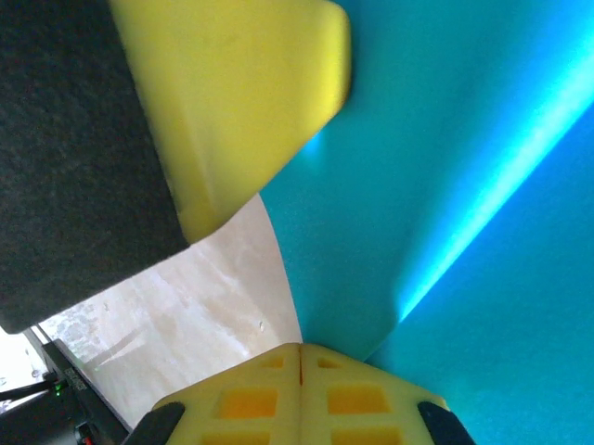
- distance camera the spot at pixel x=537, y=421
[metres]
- 0.060 metres
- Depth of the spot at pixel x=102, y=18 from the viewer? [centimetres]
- 3.5 centimetres
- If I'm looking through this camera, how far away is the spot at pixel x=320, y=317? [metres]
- 0.088 metres
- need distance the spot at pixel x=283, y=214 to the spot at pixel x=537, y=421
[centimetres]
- 6.2 centimetres
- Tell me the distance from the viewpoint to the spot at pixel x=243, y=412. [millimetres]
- 70 millimetres
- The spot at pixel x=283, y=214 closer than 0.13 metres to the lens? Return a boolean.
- true
